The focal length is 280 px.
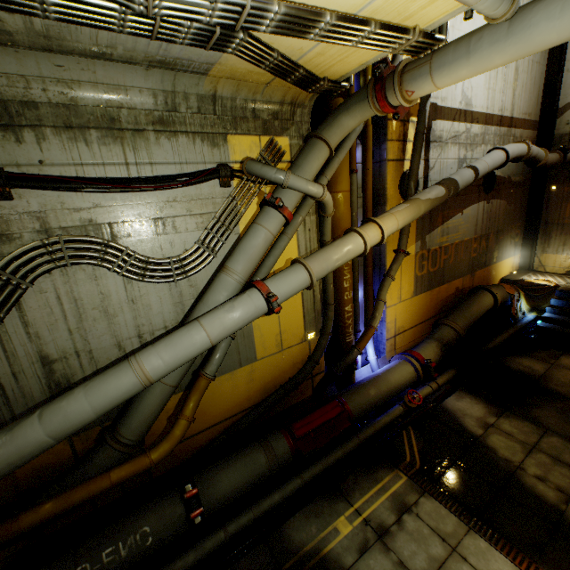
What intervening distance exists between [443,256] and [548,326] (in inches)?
177

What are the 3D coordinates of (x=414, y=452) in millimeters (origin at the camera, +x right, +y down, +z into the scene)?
(2694, 3491, 5926)

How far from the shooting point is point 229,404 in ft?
19.9

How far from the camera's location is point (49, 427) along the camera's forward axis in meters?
3.34

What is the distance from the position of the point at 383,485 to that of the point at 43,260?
265 inches

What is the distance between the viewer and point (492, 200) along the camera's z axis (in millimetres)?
10742

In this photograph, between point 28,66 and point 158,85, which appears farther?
point 158,85

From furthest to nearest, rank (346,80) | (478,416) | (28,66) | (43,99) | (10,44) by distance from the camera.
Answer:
1. (478,416)
2. (346,80)
3. (43,99)
4. (28,66)
5. (10,44)

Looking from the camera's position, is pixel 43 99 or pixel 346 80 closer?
pixel 43 99

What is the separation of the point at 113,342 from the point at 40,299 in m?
1.16

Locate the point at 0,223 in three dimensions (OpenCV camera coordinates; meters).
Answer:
(-3.66, -0.79, 3.67)

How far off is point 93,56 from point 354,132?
15.1ft

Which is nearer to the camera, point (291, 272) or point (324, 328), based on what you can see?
point (291, 272)

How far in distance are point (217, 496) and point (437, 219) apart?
362 inches

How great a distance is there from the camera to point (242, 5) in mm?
2637

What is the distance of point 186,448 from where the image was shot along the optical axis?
18.7 ft

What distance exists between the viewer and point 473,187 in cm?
980

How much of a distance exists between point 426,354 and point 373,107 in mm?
6373

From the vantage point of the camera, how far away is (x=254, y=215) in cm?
557

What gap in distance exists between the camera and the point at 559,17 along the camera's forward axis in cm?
285

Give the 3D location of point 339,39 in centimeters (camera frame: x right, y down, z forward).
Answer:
(66, -293, 341)

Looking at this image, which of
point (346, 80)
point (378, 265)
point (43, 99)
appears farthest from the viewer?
point (378, 265)

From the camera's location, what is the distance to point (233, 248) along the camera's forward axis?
546 centimetres
